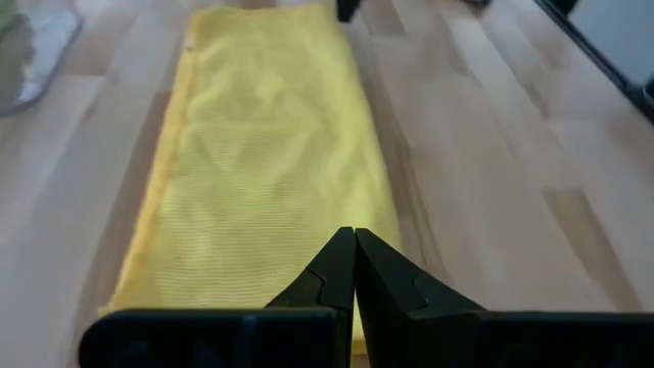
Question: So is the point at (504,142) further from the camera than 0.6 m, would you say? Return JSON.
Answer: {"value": false}

